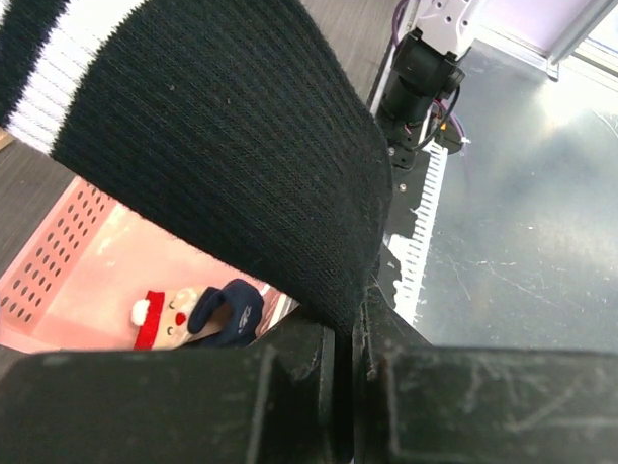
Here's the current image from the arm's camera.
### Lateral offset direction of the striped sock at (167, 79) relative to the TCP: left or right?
left

